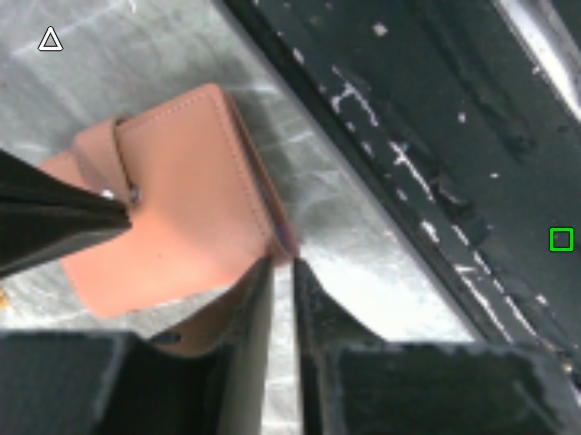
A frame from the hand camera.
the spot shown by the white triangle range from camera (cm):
16.7
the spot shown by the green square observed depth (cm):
14.0
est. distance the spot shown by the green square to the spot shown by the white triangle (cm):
21.9
